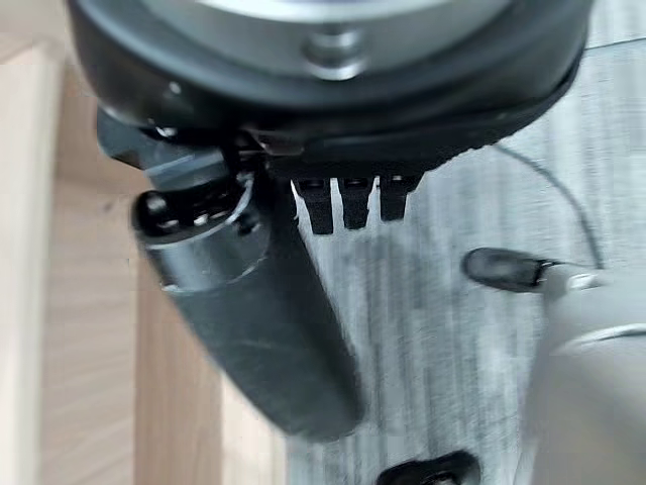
the spot at (106, 288) camera distance (centimetres):
57.7
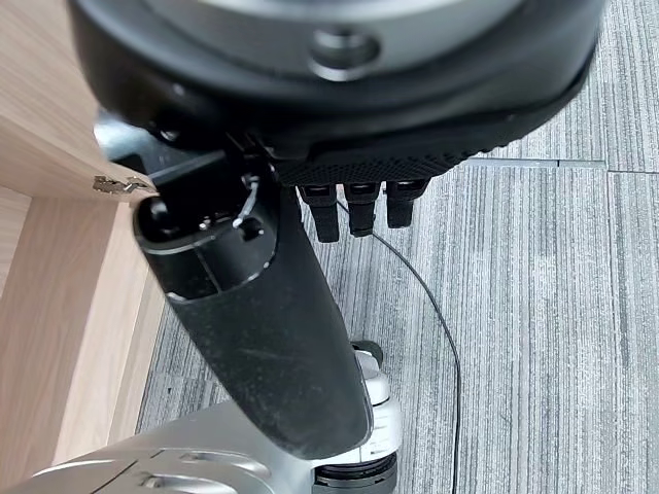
the spot at (522, 234) camera distance (centimetres):
58.4
